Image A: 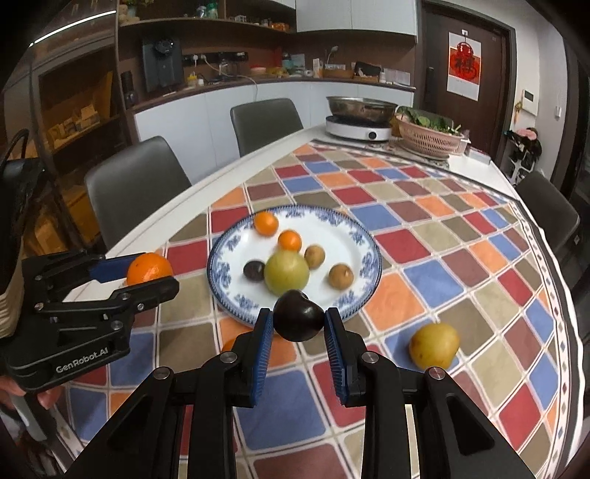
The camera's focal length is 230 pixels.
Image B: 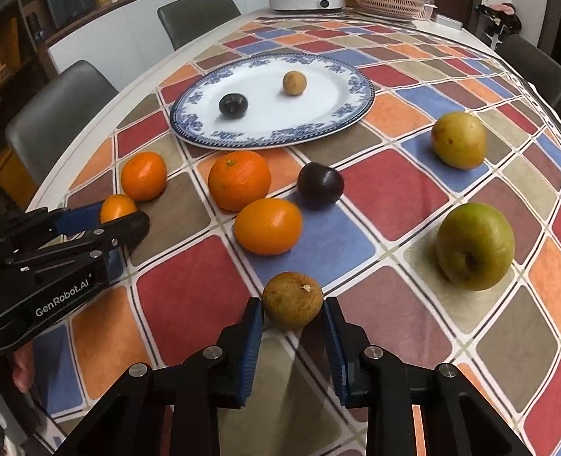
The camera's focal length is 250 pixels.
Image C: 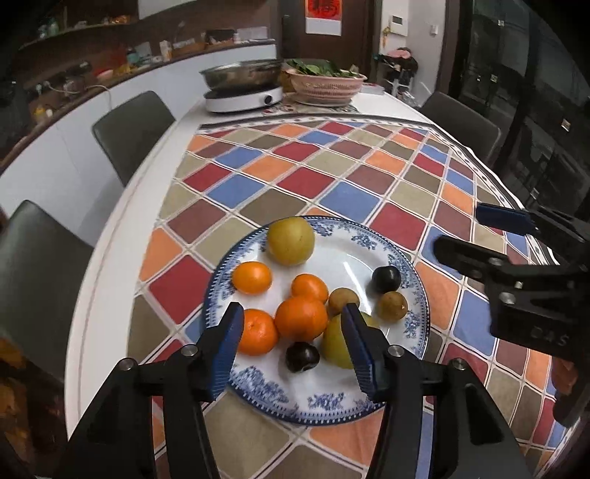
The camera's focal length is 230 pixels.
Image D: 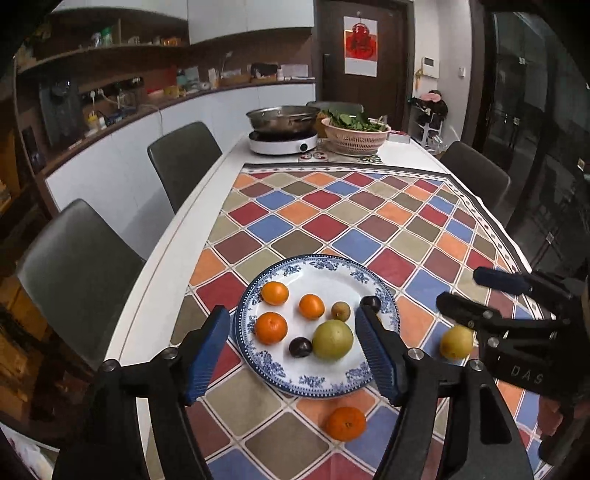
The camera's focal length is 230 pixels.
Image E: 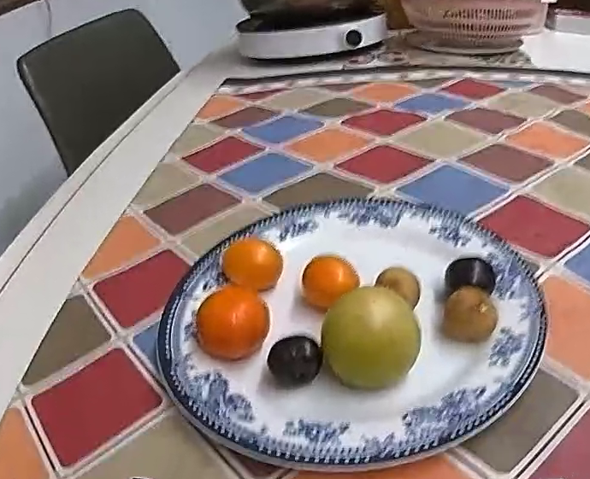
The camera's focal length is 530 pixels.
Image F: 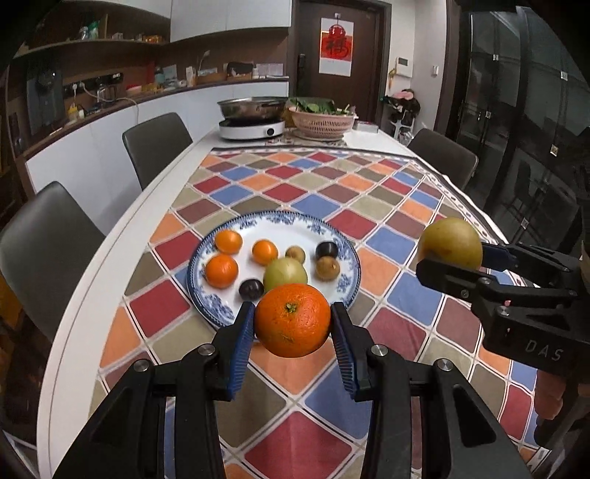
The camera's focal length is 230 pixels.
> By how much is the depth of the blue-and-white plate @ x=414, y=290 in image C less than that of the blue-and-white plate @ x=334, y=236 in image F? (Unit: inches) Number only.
4.7
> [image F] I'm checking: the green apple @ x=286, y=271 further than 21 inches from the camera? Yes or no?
no
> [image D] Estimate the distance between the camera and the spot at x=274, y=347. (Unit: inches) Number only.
10.4
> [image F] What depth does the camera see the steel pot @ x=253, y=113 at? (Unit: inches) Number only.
25.8
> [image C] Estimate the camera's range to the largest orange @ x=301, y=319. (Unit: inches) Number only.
6.6
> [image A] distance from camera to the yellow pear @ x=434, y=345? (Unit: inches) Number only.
6.2
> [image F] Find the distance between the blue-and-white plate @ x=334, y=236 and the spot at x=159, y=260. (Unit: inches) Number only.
10.3
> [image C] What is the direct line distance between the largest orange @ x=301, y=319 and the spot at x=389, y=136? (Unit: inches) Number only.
19.3
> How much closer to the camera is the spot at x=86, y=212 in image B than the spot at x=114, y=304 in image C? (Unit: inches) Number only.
2.3
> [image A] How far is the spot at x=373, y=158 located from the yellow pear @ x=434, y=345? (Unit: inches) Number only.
21.6
